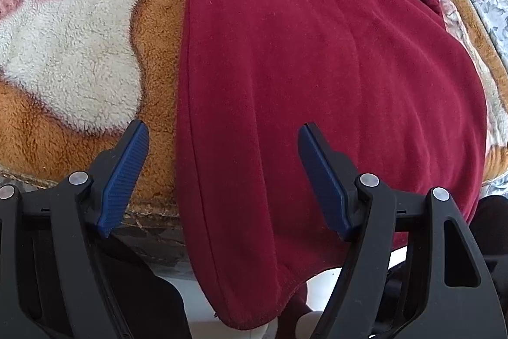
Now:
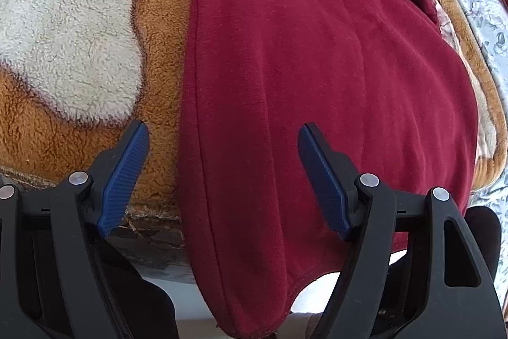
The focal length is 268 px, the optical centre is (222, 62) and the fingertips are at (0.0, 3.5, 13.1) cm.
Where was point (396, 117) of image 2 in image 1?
[395, 113]
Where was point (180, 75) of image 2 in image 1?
[176, 86]
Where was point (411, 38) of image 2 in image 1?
[410, 32]
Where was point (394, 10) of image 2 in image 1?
[391, 6]
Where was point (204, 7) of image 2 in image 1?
[195, 22]
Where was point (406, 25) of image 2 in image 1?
[405, 20]
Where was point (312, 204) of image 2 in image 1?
[309, 203]
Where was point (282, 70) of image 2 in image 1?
[273, 75]
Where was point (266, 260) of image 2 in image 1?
[257, 254]
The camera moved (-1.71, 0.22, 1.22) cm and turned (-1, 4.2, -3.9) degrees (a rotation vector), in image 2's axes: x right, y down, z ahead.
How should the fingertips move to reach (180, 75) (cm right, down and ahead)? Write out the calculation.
Same point in image 1: (176, 86)
Lens distortion: small
Corrected for the turn = (176, 86) rotated by (1, -4.2, 3.9) degrees = (154, 78)
Disparity in x = 154 - 180 = -26 px
Pixels from centre = 154 - 222 = -68 px
Depth = (focal length * move right - pixels from centre * move ahead) / disparity = (268 * (-1.71) - (-68) * 1.22) / (-26) = (-458.28 - (-82.96)) / (-26) = -375.32 / (-26) = 14.4 cm
Right of the camera = (x - centre x) * depth / focal length = (180 - 222) * 14.4 / 268 = -2.3 cm
Down from the camera = (y - centre y) * depth / focal length = (75 - 62) * 14.4 / 268 = 0.7 cm
Offset = (right, down, depth) - fingertips = (-2.3, 0.7, 14.4) - (0.0, 3.5, 13.1) = (-2.3, -2.8, 1.3) cm
Between the fingers? no
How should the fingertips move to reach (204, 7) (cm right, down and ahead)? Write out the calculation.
Same point in image 1: (195, 22)
Lens distortion: small
Corrected for the turn = (195, 22) rotated by (1, -4.2, 3.9) degrees = (178, 14)
Disparity in x = 178 - 204 = -26 px
Pixels from centre = 178 - 222 = -44 px
Depth = (focal length * move right - pixels from centre * move ahead) / disparity = (268 * (-1.71) - (-44) * 1.22) / (-26) = (-458.28 - (-53.68)) / (-26) = -404.6 / (-26) = 15.6 cm
Right of the camera = (x - centre x) * depth / focal length = (204 - 222) * 15.6 / 268 = -1.0 cm
Down from the camera = (y - centre y) * depth / focal length = (7 - 62) * 15.6 / 268 = -3.2 cm
Offset = (right, down, depth) - fingertips = (-1.0, -3.2, 15.6) - (0.0, 3.5, 13.1) = (-1.0, -6.7, 2.5) cm
Between the fingers? no
